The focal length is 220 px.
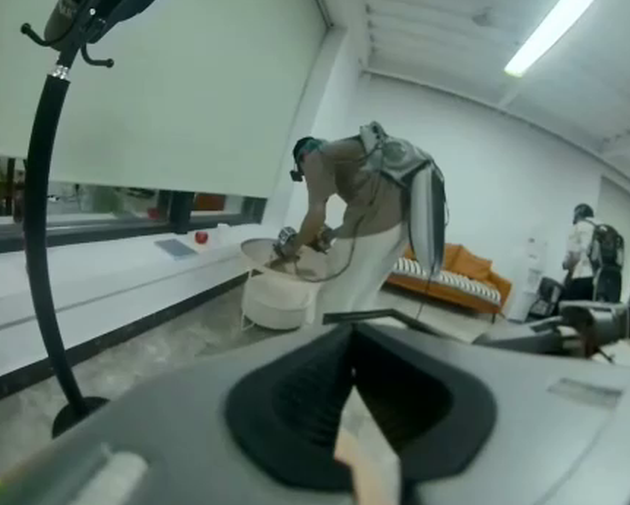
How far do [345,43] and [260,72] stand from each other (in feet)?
4.035

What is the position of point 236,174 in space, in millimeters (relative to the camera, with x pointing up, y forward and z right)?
(536, 1479, -572)

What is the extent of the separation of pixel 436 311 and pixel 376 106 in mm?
2678

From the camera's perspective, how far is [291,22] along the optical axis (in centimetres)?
115.0

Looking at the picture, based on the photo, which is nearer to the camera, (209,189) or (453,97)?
(209,189)

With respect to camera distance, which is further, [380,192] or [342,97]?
[342,97]

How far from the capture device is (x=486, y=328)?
6.437 ft

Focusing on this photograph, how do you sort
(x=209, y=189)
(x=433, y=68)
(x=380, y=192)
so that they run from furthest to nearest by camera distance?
(x=433, y=68)
(x=209, y=189)
(x=380, y=192)

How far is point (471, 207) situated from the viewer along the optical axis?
2.375 metres

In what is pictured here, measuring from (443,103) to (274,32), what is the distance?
235.8cm

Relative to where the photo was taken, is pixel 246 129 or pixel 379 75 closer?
pixel 246 129

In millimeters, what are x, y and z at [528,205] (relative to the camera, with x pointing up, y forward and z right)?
(522, 2106, 2823)

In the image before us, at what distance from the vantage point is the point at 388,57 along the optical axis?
2174mm

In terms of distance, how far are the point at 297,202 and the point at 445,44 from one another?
2460 mm

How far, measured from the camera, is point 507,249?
2302mm

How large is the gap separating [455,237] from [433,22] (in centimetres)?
254.9

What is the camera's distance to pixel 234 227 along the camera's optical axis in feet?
5.871

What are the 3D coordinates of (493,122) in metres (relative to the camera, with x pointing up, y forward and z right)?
(1.673, 2.043, 2.361)

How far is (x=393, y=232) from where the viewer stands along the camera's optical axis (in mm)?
839

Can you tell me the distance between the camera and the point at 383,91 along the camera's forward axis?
2.403 m

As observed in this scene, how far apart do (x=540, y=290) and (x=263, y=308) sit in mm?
3462

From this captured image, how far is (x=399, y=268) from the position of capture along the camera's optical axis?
224.1 cm

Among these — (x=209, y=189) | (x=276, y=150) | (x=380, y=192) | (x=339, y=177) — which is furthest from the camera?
(x=276, y=150)
